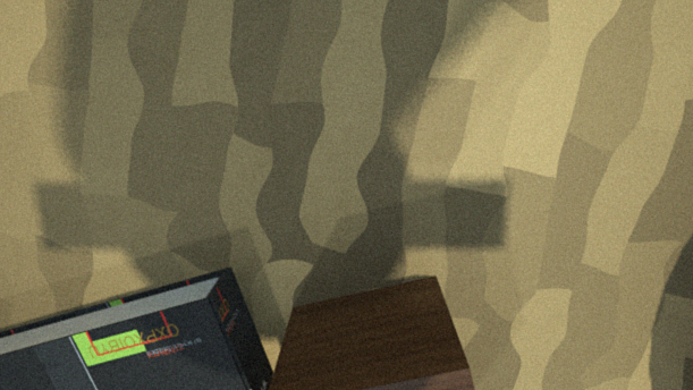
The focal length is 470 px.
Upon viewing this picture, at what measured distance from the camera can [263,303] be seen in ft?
0.518

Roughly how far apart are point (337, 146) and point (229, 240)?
47mm

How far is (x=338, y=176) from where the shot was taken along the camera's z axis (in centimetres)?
14.6

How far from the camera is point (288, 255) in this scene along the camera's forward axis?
0.153 m

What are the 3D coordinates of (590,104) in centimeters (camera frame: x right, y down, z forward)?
(7.2, -2.6, 13.8)

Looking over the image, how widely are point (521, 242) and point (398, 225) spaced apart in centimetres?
3.9

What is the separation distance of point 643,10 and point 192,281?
159 millimetres

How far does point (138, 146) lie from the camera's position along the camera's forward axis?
0.477 feet

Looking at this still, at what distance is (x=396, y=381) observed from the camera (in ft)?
0.353

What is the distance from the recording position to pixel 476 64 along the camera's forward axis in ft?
0.446

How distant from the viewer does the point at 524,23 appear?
5.23 inches

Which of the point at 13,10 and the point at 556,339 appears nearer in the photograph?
the point at 13,10

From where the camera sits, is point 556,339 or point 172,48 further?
point 556,339

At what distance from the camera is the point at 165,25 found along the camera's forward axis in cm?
13.6

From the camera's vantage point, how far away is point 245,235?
152 mm

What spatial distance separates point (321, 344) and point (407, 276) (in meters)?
0.039

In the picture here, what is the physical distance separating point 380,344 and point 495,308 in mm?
52

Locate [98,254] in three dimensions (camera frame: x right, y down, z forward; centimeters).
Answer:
(-8.3, 2.0, 15.5)

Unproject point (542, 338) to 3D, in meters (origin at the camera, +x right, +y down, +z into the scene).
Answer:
(0.066, 0.049, 0.158)

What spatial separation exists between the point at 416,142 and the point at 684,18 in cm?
8.1
